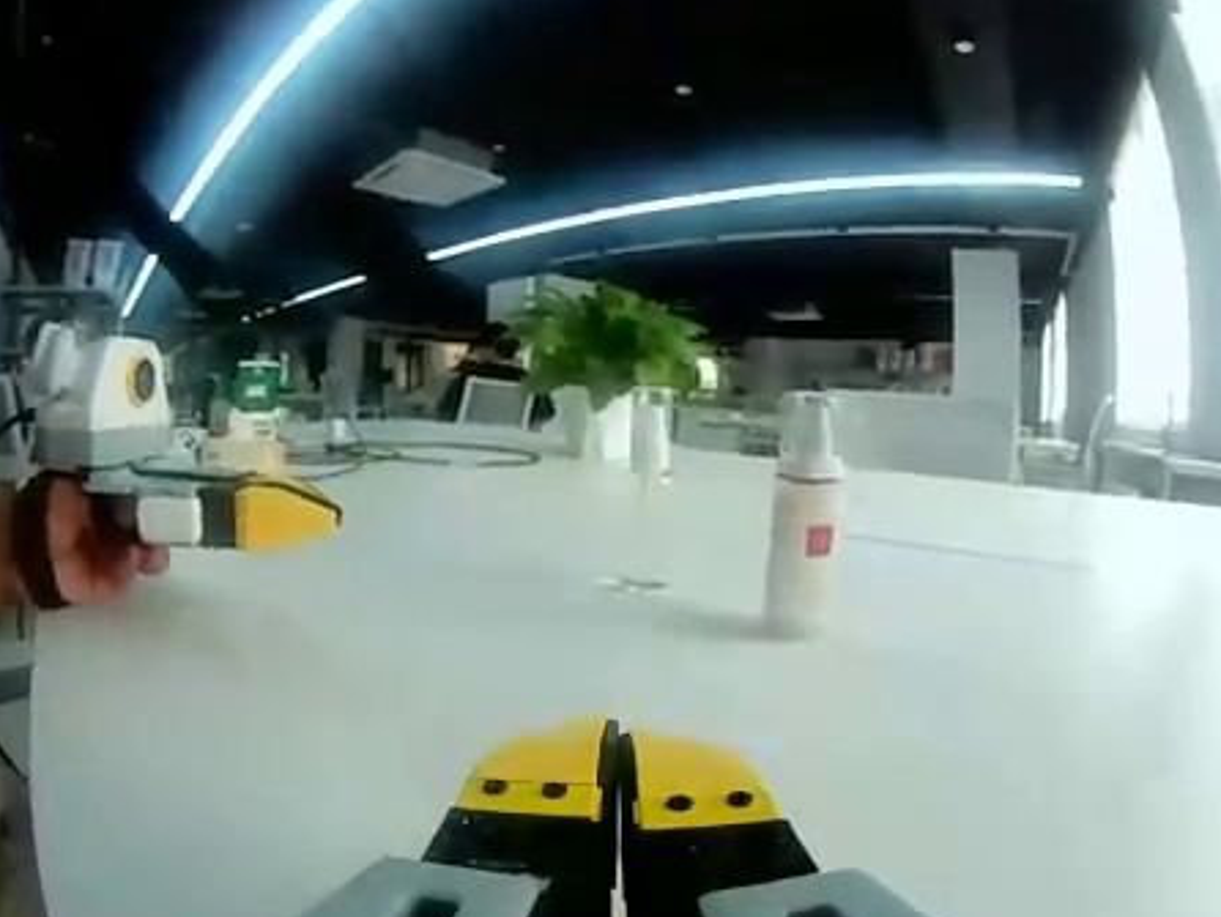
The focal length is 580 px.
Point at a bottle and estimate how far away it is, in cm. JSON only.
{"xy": [811, 472], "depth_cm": 28.1}
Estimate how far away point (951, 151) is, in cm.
289.3
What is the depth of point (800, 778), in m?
0.157
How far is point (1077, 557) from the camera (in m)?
0.413
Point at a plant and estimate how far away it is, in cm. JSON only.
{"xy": [611, 340], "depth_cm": 93.8}
